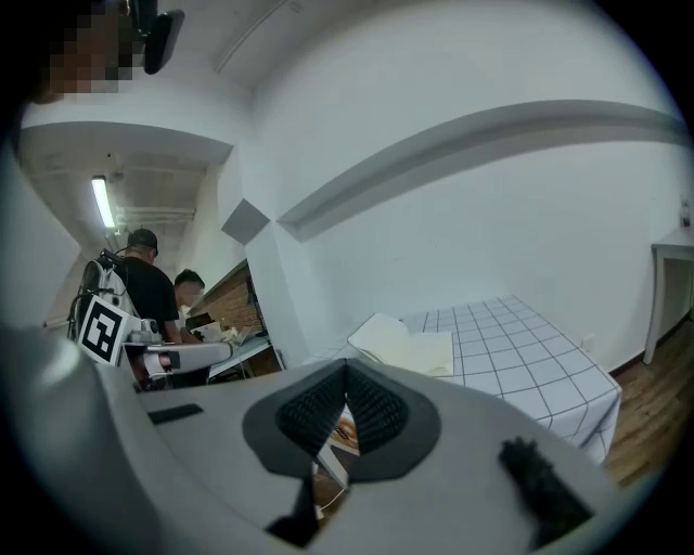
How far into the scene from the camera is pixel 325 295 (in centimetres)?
99.5

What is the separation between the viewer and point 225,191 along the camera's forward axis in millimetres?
885

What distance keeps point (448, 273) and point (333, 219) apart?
2.112ft

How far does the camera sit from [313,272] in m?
1.01

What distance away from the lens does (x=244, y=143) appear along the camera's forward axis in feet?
2.60

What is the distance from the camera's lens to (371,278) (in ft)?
2.73

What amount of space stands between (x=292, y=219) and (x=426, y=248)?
2.550 ft

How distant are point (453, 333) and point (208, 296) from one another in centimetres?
324.3

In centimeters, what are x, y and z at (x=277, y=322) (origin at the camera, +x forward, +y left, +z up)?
(98.3, 46.1, -29.7)

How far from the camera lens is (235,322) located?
71.43 inches

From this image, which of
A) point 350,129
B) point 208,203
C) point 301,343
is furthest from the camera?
point 208,203

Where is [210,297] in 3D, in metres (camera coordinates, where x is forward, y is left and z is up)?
(2.207, 2.257, -0.349)

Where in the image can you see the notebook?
(408, 340)

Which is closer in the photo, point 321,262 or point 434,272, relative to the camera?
point 434,272

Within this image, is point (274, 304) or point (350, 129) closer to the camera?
point (350, 129)

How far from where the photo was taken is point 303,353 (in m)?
0.90

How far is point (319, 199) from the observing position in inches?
32.41

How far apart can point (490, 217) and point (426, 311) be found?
49.9cm
